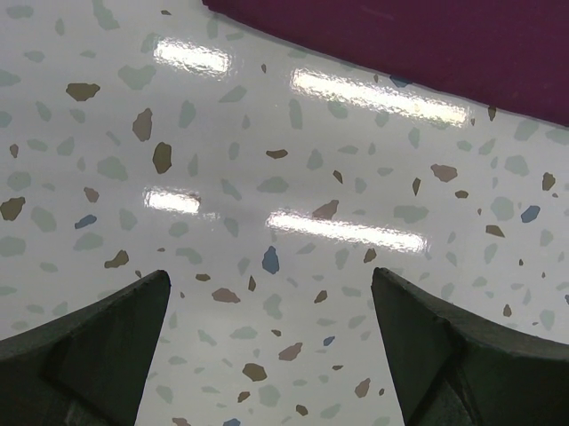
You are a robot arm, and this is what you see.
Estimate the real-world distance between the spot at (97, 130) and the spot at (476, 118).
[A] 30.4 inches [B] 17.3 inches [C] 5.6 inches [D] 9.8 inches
D
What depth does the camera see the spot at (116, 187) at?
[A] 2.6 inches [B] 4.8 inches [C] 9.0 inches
C
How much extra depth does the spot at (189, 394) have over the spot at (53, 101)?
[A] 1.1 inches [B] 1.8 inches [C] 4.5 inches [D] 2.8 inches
D
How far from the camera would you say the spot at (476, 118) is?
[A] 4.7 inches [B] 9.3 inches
B
